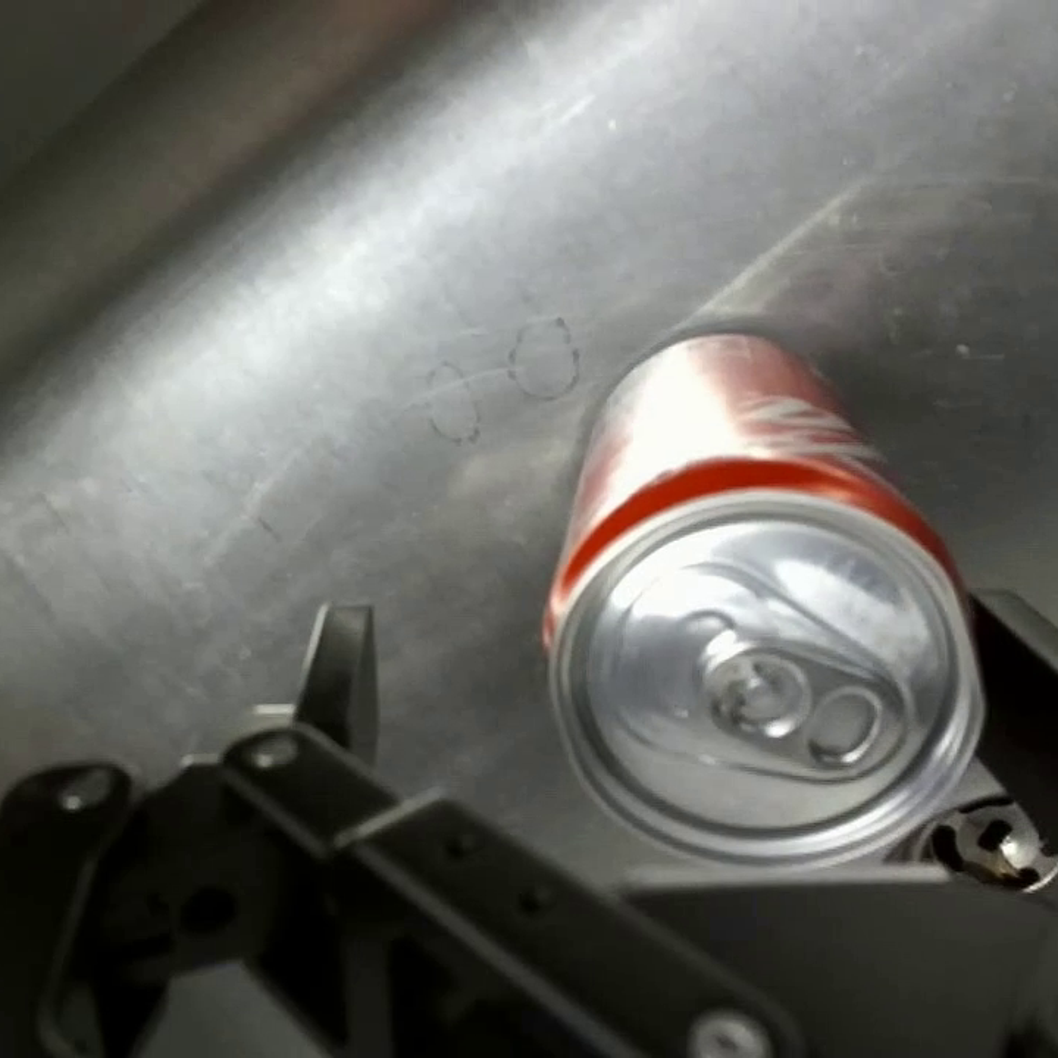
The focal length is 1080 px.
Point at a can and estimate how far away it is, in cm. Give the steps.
Pixel: (754, 619)
Endpoints: (546, 639), (950, 564)
Apparent span = sqrt((950 - 546)**2 + (639 - 564)**2) = 411 px
Actual span ~ 4.9 cm
Depth = focal length * actual span / apparent span = 1080 * 4.9 / 411 = 12.9 cm
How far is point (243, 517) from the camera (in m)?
0.247
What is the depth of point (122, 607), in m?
0.256
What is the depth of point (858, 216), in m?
0.209
